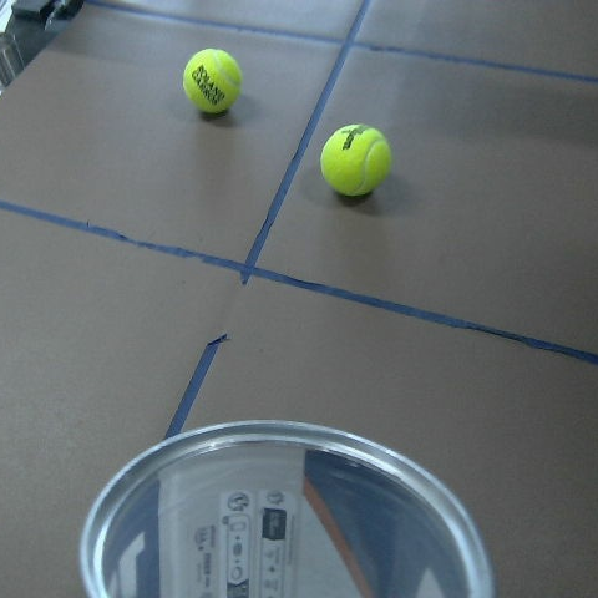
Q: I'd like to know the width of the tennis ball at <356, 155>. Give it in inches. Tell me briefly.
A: The width across the tennis ball at <356, 155> works out to 2.7 in.
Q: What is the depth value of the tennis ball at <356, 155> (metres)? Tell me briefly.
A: The tennis ball at <356, 155> has a depth from the camera of 0.555 m.
